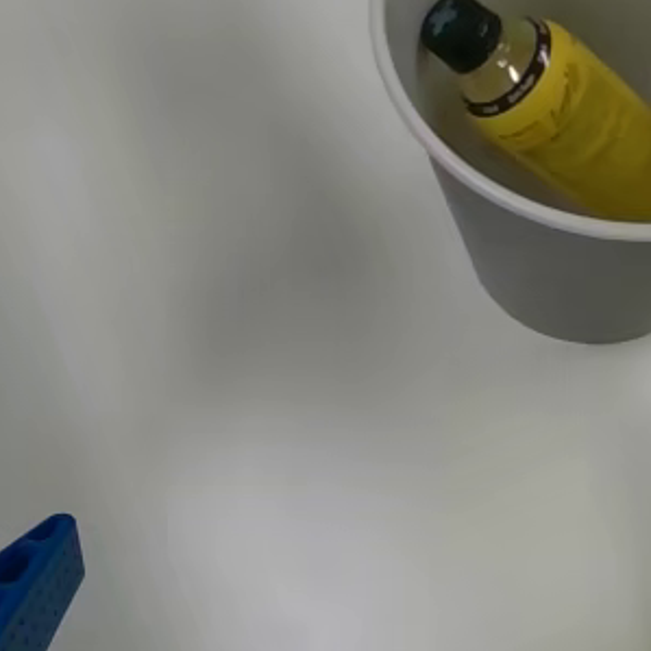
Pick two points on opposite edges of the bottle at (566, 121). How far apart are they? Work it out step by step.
Real size ≈ 6.5 cm
Opposite edges: (530, 169), (608, 67)
Size in the image = √((608 - 530)² + (169 - 67)²) = 128 px
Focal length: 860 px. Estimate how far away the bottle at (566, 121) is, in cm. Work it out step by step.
Distance = focal length × real size / size in the image = 860 × 6.5 / 128 = 43.7 cm
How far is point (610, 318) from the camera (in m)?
0.440
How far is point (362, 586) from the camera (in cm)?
48.6
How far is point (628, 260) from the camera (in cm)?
32.3
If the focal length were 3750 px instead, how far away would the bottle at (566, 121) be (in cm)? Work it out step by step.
Distance = focal length × real size / size in the image = 3750 × 6.5 / 128 = 190.4 cm
